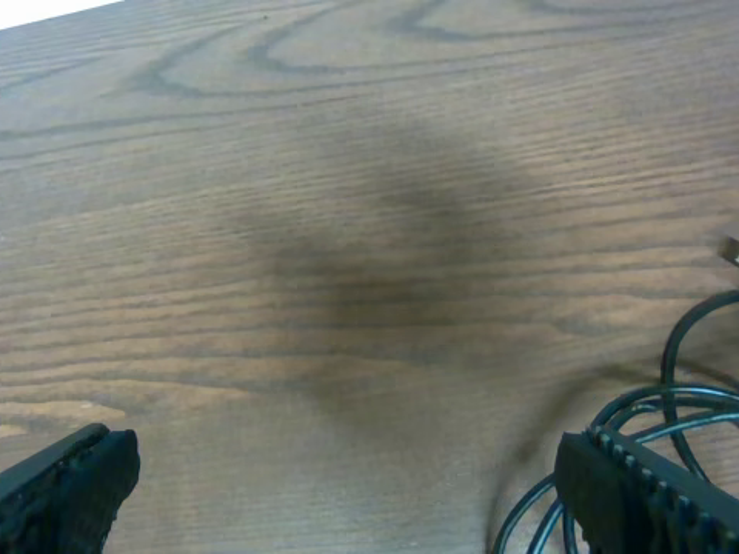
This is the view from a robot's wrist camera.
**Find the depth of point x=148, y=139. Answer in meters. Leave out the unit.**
0.350

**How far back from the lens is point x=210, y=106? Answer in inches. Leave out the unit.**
14.0

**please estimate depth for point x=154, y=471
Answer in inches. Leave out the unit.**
10.2

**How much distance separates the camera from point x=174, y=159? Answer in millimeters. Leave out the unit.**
340

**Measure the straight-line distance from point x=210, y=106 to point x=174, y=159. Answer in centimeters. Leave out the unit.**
4.8

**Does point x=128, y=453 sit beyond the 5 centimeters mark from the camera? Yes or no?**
Yes

